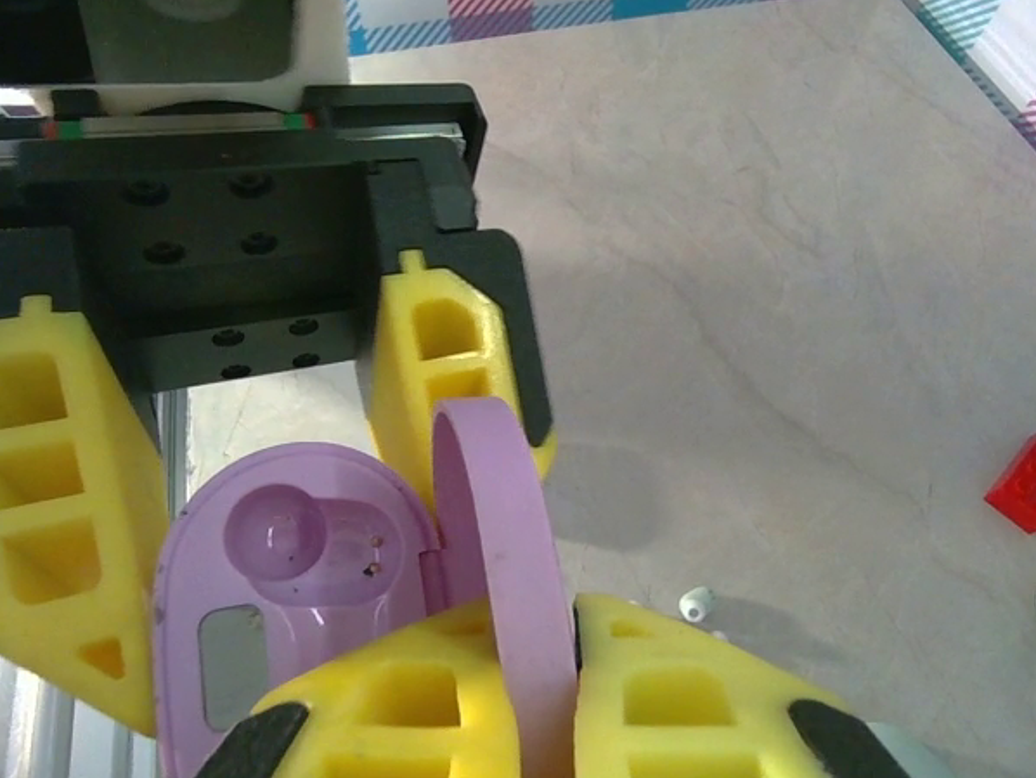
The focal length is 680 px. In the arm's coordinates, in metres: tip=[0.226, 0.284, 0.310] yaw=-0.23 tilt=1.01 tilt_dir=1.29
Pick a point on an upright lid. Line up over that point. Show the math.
Upright lid: pixel (501, 564)
Going straight down, the gripper lands at: (546, 631)
Offset right in the picture ~ -0.006 m
Offset up in the picture ~ 0.001 m
Picture right, in the arm's axes = (cos(yaw), sin(yaw)) = (cos(-0.23), sin(-0.23)) = (0.974, -0.228)
Picture up, in the arm's axes = (-sin(yaw), cos(yaw)) = (0.228, 0.974)
Move = offset right * picture right + offset up * picture up = -0.006 * (0.974, -0.228) + 0.001 * (0.228, 0.974) = (-0.006, 0.002) m
New position = tip + move = (0.226, 0.284) + (-0.006, 0.002) = (0.220, 0.286) m
Length of the move = sqrt((-0.006)**2 + 0.002**2) = 0.006 m
Lined up before moving (within 0.02 m)? 0.006 < 0.02, so yes
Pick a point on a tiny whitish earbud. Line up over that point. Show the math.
Tiny whitish earbud: pixel (692, 605)
Going straight down, the gripper lands at: (546, 631)
Offset right in the picture ~ 0.098 m
Offset up in the picture ~ 0.067 m
Picture right, in the arm's axes = (cos(yaw), sin(yaw)) = (cos(-0.23), sin(-0.23)) = (0.974, -0.228)
Picture up, in the arm's axes = (-sin(yaw), cos(yaw)) = (0.228, 0.974)
Move = offset right * picture right + offset up * picture up = 0.098 * (0.974, -0.228) + 0.067 * (0.228, 0.974) = (0.111, 0.043) m
New position = tip + move = (0.226, 0.284) + (0.111, 0.043) = (0.337, 0.327) m
Length of the move = sqrt(0.111**2 + 0.043**2) = 0.119 m
Lined up before moving (within 0.02 m)? 0.119 >= 0.02, so no
